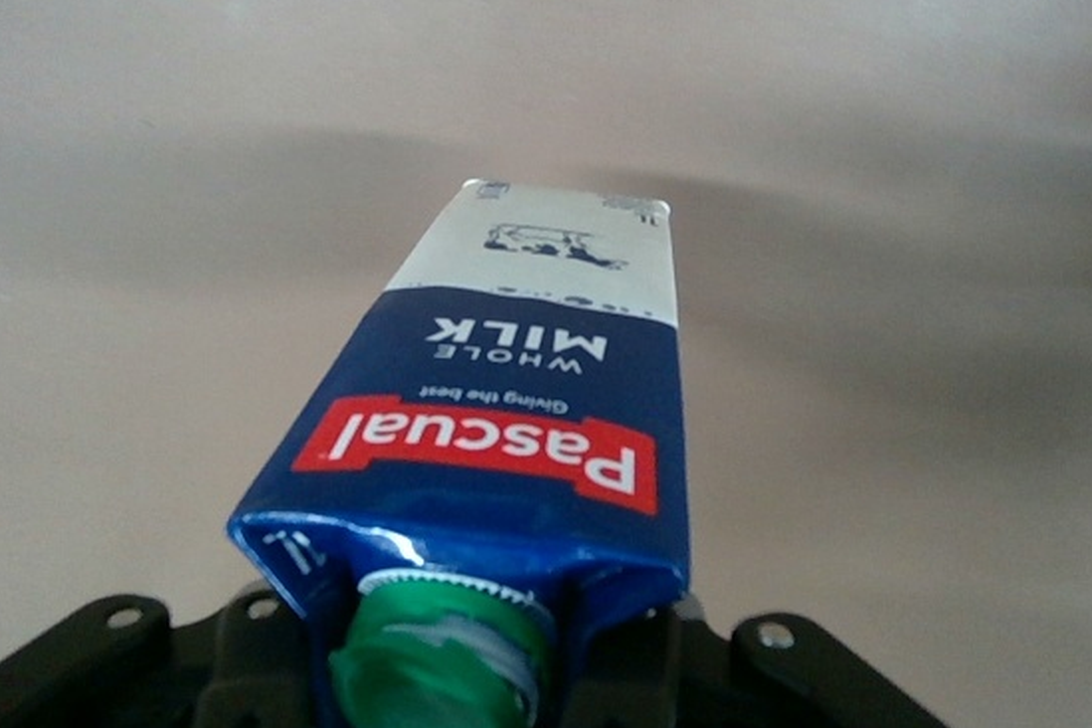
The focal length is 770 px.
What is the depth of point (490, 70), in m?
0.418
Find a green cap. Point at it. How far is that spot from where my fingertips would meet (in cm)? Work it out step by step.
Where the fingertips would meet: pixel (488, 572), depth ≈ 16.4 cm
Green cap: pixel (436, 669), depth ≈ 9.9 cm
Forward = object depth − fingertip depth = 9.9 − 16.4 = -6.5 cm
Right of the fingertips ≈ -0.3 cm
Down from the fingertips ≈ -1.2 cm
Distance = √(forward² + right² + down²) = √((-6.5)² + (-0.3)² + (-1.2)²) = 6.6 cm
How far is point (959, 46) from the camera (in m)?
0.405
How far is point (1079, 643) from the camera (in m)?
0.539
